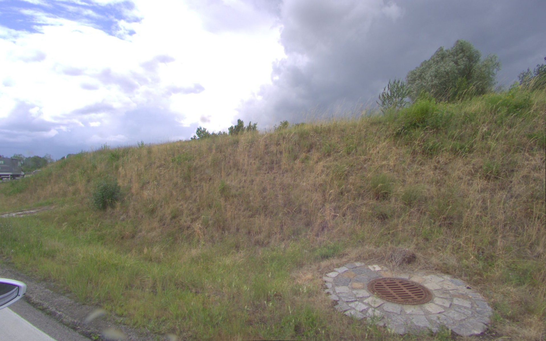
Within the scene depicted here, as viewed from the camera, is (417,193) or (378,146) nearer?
(417,193)

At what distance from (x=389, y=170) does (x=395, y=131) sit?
1829 mm

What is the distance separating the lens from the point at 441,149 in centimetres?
708

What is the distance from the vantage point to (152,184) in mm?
11134

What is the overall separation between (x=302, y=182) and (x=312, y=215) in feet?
5.27

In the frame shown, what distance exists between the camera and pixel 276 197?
7.71 meters

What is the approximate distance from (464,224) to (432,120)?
3.98m

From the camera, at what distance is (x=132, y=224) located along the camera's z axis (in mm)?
8809

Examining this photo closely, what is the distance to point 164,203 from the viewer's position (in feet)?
31.1

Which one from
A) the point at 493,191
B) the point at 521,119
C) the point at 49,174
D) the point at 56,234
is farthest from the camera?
the point at 49,174

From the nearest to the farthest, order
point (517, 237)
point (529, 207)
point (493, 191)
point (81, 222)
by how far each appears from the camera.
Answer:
point (517, 237) → point (529, 207) → point (493, 191) → point (81, 222)

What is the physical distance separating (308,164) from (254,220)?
2.50 metres

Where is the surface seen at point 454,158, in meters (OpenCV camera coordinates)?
(4.29, -0.39, 6.59)

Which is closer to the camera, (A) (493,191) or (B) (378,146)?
(A) (493,191)

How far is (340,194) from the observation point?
6.94m

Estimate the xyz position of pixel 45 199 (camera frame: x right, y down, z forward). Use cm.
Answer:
(-1132, 111, 1384)

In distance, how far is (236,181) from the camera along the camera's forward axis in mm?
9059

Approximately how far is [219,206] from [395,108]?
6.93 metres

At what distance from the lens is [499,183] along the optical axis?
564 centimetres

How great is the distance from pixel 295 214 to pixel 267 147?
161 inches

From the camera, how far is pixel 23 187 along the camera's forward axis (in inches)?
824

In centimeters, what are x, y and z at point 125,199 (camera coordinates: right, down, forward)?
(-583, 89, 1102)

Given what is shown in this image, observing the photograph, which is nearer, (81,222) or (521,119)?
(521,119)
